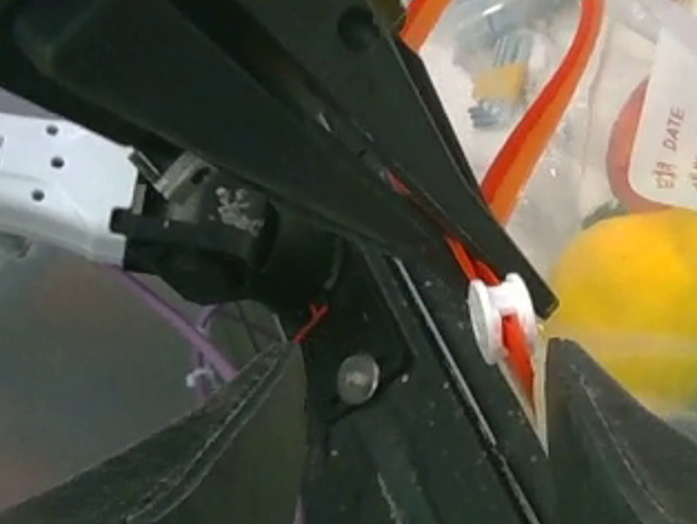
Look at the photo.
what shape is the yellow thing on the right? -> it looks rounded, with a smooth curved outline.
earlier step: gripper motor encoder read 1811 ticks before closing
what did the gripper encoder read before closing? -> 1811 ticks
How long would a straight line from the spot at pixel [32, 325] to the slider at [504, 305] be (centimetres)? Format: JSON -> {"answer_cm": 64.4}
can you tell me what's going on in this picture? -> a close-up of black robot gripper parts around a small white piece on a red-orange strip, with a clear plastic bag and something yellow on the right and a white robot part on the left.
